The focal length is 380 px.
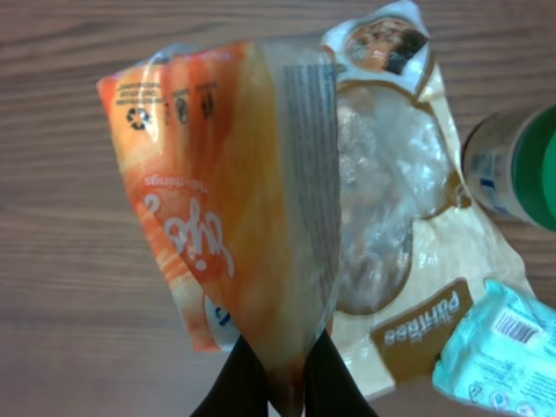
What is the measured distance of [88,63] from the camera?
9.53 inches

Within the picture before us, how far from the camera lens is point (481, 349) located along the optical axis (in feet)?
0.725

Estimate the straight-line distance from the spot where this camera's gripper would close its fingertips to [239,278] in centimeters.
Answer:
3.4

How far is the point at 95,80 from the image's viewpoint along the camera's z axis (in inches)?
9.57

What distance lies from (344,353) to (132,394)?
0.515 ft

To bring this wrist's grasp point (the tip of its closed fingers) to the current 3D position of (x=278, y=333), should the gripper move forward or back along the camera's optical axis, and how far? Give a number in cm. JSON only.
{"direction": "back", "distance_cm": 2.3}

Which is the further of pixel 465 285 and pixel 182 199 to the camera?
pixel 465 285

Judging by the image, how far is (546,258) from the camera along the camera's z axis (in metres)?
0.240

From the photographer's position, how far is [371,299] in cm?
22.1

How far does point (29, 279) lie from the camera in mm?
267

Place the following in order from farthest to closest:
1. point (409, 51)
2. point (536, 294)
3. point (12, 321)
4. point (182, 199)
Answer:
point (12, 321), point (536, 294), point (409, 51), point (182, 199)

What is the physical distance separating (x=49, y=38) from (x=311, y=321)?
0.847 feet

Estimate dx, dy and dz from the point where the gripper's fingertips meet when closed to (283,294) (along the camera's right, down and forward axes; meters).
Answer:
(-0.004, -0.018, -0.024)

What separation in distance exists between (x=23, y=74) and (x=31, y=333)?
176 mm

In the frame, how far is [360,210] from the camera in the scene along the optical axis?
21.7 cm

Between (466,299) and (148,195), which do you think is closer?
(148,195)

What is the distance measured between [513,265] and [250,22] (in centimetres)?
22.6

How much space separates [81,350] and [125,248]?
0.275ft

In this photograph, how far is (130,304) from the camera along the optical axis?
26.5 cm

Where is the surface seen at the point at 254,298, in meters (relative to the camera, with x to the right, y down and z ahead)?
(-0.004, 0.017, 0.071)

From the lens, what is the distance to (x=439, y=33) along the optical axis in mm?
224

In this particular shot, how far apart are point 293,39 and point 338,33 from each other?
1.39 inches

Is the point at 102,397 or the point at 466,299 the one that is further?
the point at 102,397

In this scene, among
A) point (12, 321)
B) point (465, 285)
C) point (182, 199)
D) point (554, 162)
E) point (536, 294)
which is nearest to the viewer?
point (182, 199)

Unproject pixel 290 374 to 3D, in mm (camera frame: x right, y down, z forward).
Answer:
(2, 33, 74)

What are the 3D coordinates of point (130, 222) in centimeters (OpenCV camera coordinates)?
(-9.8, 1.0, 25.6)

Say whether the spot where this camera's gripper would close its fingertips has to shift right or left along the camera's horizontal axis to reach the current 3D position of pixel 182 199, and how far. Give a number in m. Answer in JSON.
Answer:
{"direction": "left", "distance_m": 0.023}
